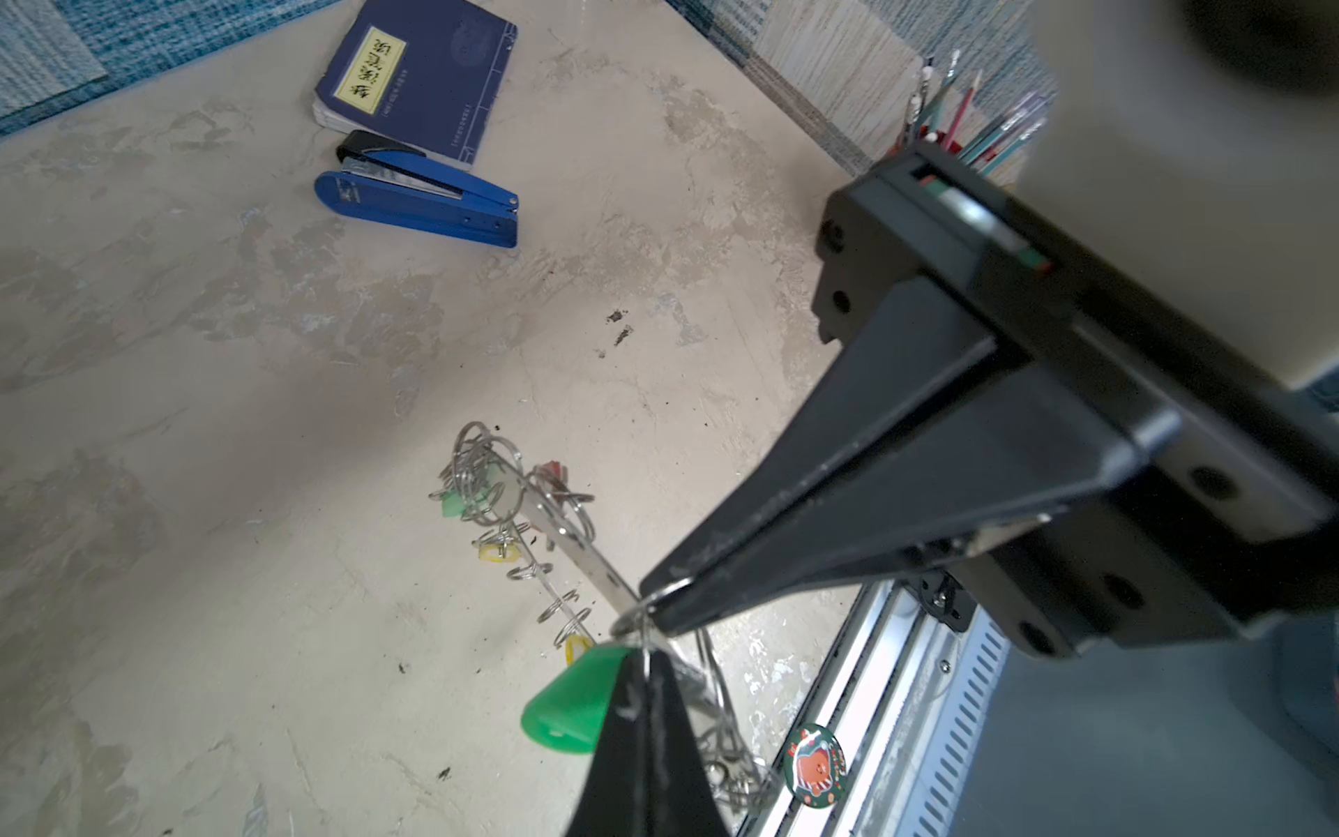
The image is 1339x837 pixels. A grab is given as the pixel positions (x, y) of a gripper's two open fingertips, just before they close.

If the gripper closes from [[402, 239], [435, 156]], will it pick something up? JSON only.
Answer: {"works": true}

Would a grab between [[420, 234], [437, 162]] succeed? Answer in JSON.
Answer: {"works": true}

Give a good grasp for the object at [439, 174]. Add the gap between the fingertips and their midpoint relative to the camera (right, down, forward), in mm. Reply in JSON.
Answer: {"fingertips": [[411, 239], [442, 159]], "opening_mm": 84, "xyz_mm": [-185, -167, 407]}

